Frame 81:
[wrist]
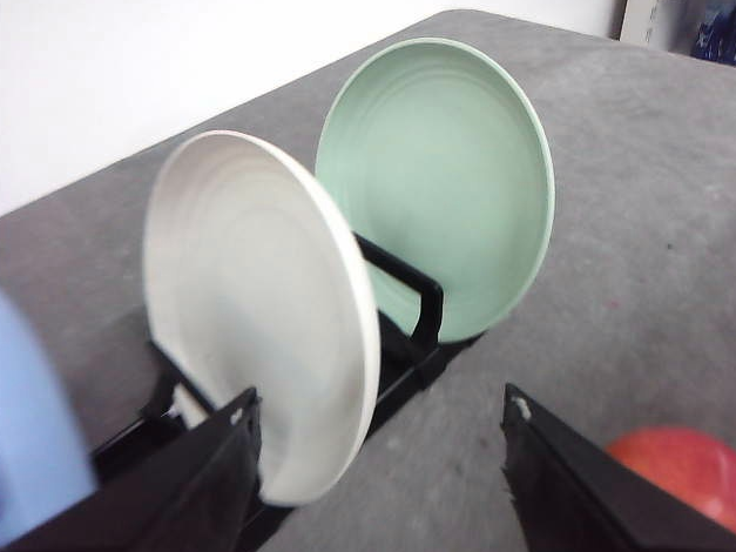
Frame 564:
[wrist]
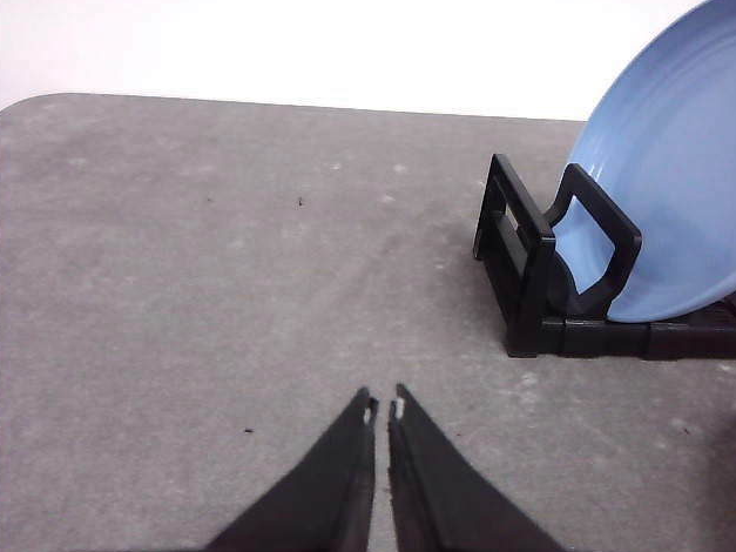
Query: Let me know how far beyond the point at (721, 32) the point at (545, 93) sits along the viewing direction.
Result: 15.0 inches
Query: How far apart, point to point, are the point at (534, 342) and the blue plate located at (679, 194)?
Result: 5.2 inches
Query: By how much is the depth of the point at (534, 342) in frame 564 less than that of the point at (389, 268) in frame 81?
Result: 2.6 inches
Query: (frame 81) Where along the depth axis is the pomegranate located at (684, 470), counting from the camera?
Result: 9.7 inches
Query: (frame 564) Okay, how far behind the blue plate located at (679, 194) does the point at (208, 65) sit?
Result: 13.7 inches
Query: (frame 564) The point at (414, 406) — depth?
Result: 4.4 inches
